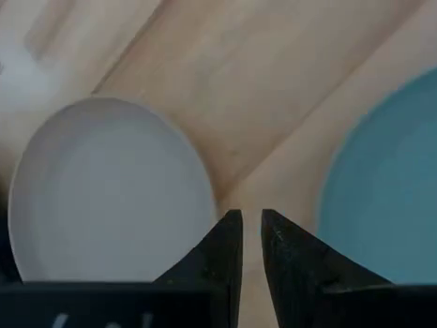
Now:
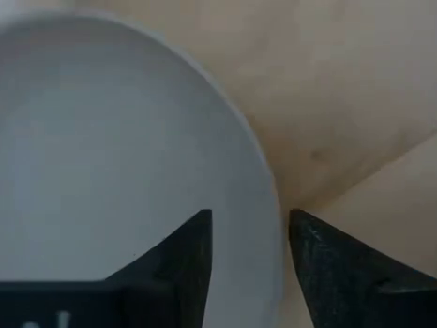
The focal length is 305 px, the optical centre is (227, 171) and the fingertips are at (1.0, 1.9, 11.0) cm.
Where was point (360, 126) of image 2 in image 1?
[253, 133]
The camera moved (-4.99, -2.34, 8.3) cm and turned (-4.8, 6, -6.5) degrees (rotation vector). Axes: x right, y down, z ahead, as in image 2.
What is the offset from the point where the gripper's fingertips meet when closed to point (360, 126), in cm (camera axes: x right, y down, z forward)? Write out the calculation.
Same point in image 1: (253, 133)
Lens distortion: small
Corrected for the turn = (253, 133) rotated by (4.8, -6, 6.5) degrees = (227, 108)
Parallax in x = 227 - 360 = -133 px
Pixels from centre = 227 - 227 = 0 px
Depth = (focal length · move right - pixels from centre · move ahead) / parallax = (305 · (-4.99) - 0 · 8.3) / (-133) = (-1521.95 - 0) / (-133) = -1521.95 / (-133) = 11.4 cm
Right of the camera = (x - centre x) · depth / focal length = (360 - 227) · 11.4 / 305 = 5.0 cm
Down from the camera = (y - centre y) · depth / focal length = (126 - 171) · 11.4 / 305 = -1.7 cm
From the fingertips = (right, down, depth) - fingertips = (5.0, -1.7, 11.4) - (1.0, 1.9, 11.0) = (4.0, -3.6, 0.4) cm
Between the fingers? no
